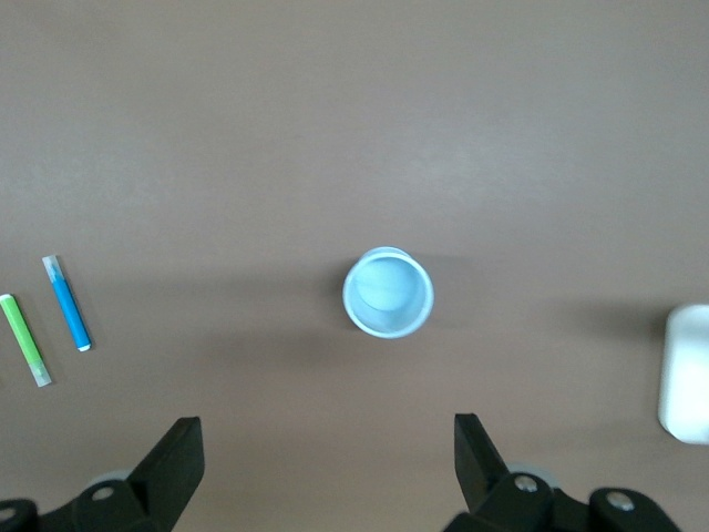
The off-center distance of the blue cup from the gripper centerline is 52mm right.
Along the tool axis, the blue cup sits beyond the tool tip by 356mm.
